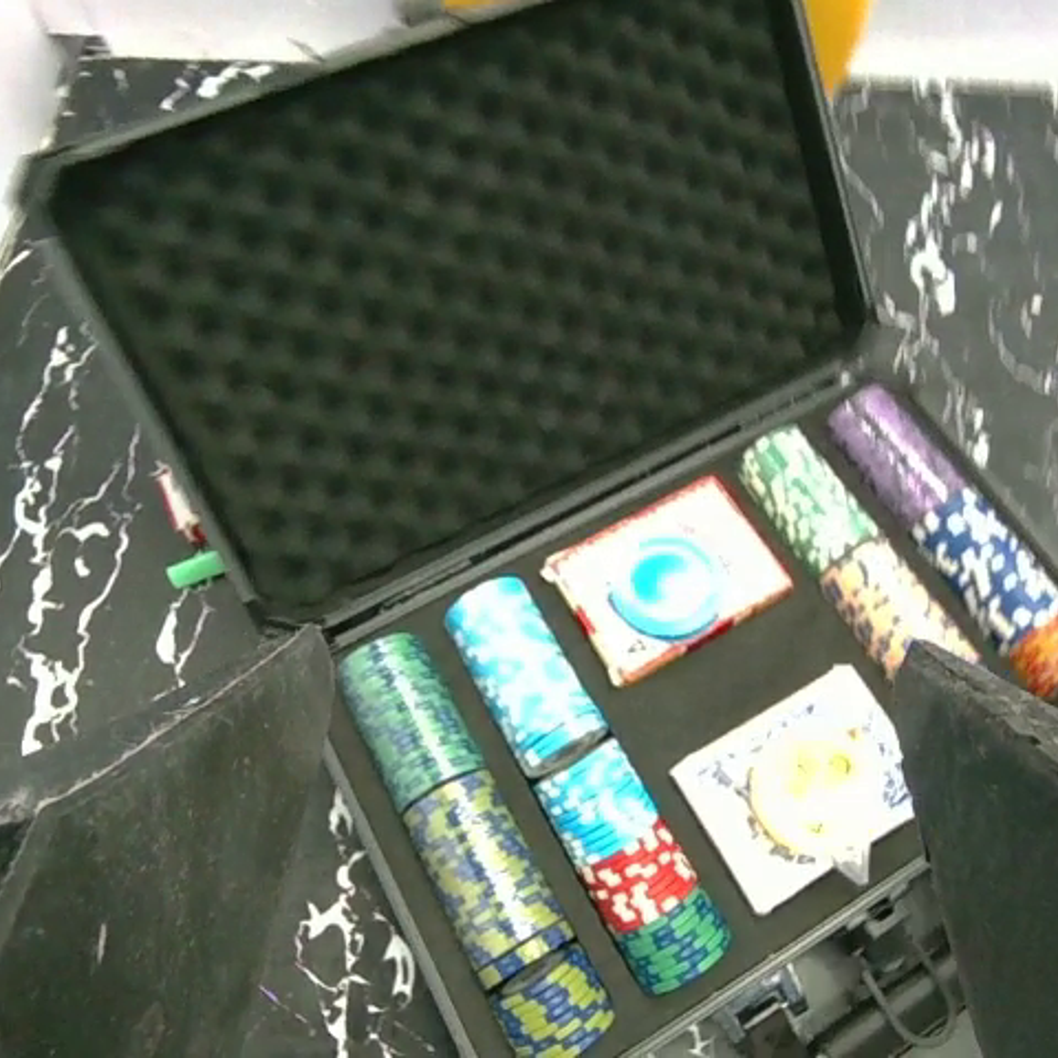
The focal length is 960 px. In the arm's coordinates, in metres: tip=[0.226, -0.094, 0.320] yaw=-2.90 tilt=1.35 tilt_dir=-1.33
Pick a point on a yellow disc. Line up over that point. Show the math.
Yellow disc: at (816, 781)
Going straight down, the gripper lands at: (587, 872)
Offset right in the picture ≈ 0.093 m
Offset up in the picture ≈ 0.037 m
Picture right, in the arm's axes = (cos(yaw), sin(yaw)) = (cos(-2.90), sin(-2.90)) = (-0.971, -0.239)
Picture up, in the arm's axes = (-sin(yaw), cos(yaw)) = (0.239, -0.971)
Move = offset right × picture right + offset up × picture up = 0.093 × (-0.971, -0.239) + 0.037 × (0.239, -0.971) = (-0.081, -0.058) m
Goal = tip + move = (0.226, -0.094) + (-0.081, -0.058) = (0.145, -0.152) m
Distance to move = √((-0.081)² + (-0.058)²) = 0.100 m
Lined up before moving (within 0.02 m)? 0.100 ≥ 0.02, so no
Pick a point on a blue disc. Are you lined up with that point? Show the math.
Blue disc: at (668, 594)
Going straight down, the gripper lands at: (587, 872)
Offset right in the picture ≈ 0.034 m
Offset up in the picture ≈ 0.116 m
Picture right, in the arm's axes = (cos(yaw), sin(yaw)) = (cos(-2.90), sin(-2.90)) = (-0.971, -0.239)
Picture up, in the arm's axes = (-sin(yaw), cos(yaw)) = (0.239, -0.971)
Move = offset right × picture right + offset up × picture up = 0.034 × (-0.971, -0.239) + 0.116 × (0.239, -0.971) = (-0.005, -0.121) m
Goal = tip + move = (0.226, -0.094) + (-0.005, -0.121) = (0.221, -0.215) m
Distance to move = √((-0.005)² + (-0.121)²) = 0.121 m
Lined up (within 0.02 m)? 0.121 ≥ 0.02, so no
